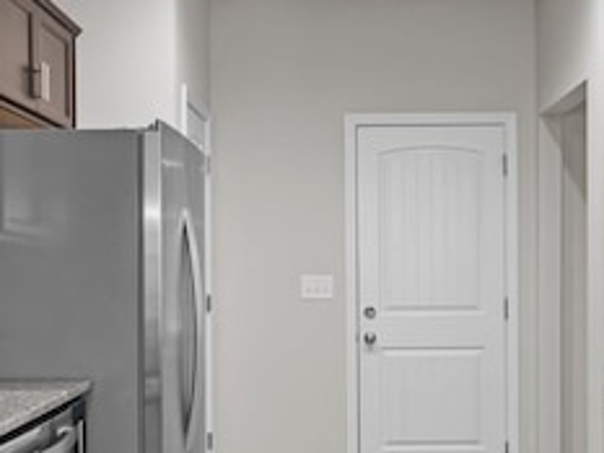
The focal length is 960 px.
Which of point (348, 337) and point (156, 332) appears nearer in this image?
point (156, 332)

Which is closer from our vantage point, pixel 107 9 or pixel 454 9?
pixel 107 9

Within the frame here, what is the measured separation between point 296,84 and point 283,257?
3.20ft

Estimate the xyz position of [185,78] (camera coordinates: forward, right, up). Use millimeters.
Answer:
(4649, -552, 697)

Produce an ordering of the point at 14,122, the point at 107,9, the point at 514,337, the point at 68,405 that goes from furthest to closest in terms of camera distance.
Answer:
1. the point at 514,337
2. the point at 107,9
3. the point at 14,122
4. the point at 68,405

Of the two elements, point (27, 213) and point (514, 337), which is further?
point (514, 337)

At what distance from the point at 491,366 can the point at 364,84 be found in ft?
5.70

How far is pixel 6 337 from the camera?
3.14 meters

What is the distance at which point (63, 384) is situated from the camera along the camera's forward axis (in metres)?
3.03

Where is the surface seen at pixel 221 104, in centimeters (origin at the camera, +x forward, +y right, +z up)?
(544, -44, 67)

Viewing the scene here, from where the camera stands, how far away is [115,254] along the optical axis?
3112mm

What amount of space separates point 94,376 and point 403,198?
8.81 ft

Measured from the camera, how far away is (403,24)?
5465mm

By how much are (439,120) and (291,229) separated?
3.36 feet

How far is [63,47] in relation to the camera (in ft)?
13.1

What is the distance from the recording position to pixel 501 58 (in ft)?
17.8

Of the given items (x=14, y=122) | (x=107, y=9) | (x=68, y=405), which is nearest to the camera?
(x=68, y=405)

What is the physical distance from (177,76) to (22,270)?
1545 mm

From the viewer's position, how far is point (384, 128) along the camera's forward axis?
542 cm

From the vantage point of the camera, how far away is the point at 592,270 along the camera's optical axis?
13.2 feet

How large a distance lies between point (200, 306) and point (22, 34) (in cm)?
119

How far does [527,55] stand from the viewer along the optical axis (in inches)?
214

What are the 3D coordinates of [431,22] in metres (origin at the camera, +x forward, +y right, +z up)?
(5.46, 0.73, 1.14)
